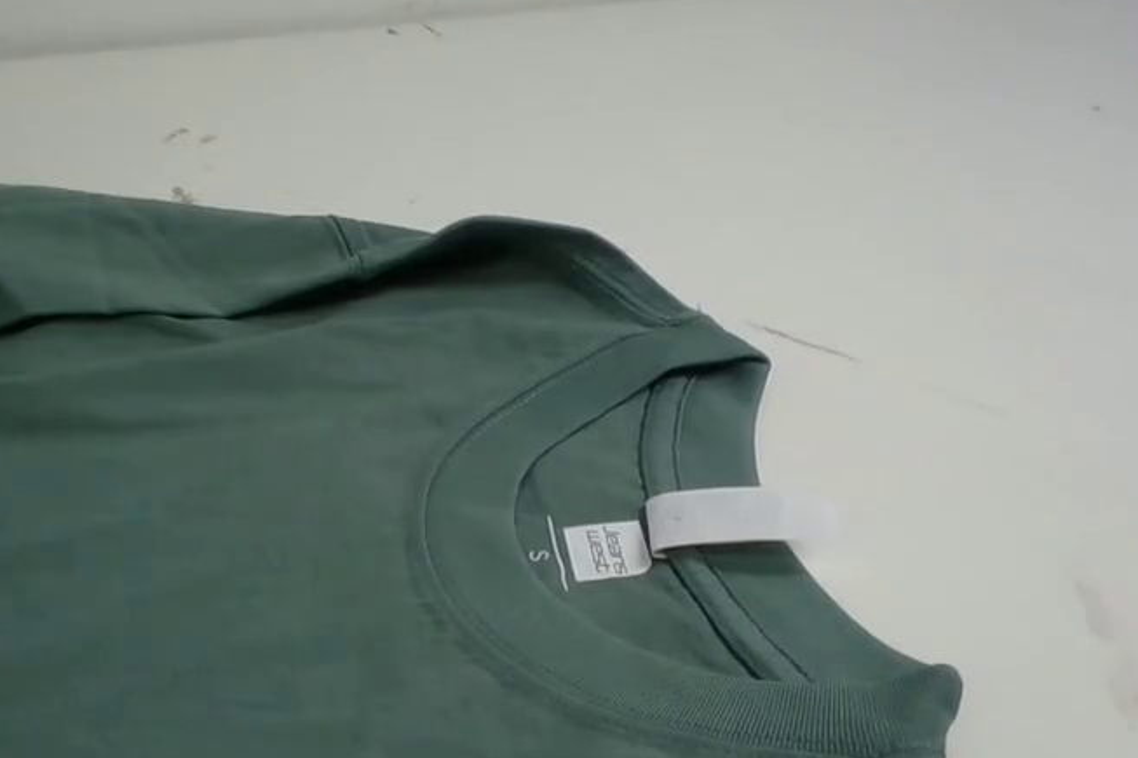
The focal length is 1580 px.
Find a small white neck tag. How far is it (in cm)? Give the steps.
Location: (703, 516)
Edges: (647, 524), (833, 508)
Size in the image = √((833 − 647)² + (524 − 508)²) = 187 px
Physical size ≈ 4.8 cm
Distance from the camera = focal length × physical size / size in the image = 1580 × 4.8 / 187 = 40.6 cm
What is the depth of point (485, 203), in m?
0.598
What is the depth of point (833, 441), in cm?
43.1
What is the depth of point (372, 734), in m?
0.350
